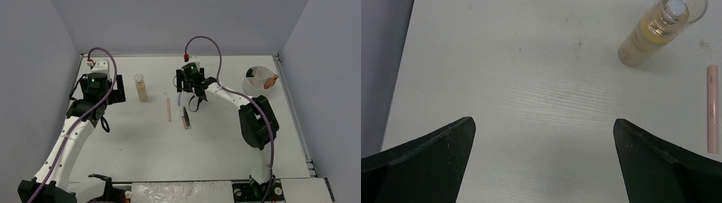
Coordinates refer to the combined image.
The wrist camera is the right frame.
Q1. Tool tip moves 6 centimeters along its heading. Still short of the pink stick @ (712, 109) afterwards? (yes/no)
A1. Yes

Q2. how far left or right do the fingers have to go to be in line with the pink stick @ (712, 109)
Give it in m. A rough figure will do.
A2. About 0.24 meters to the right.

